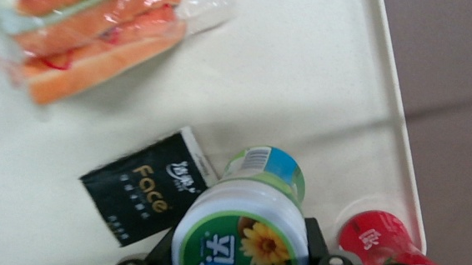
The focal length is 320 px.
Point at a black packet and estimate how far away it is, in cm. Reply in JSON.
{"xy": [144, 187], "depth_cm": 19.9}
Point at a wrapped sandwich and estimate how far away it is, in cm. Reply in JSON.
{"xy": [98, 12], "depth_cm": 13.5}
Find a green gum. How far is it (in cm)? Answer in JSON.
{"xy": [240, 249], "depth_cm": 12.1}
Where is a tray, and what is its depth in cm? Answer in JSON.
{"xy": [307, 70], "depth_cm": 21.4}
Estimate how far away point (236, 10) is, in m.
0.206
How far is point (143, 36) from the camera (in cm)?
16.3
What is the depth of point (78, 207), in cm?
23.3
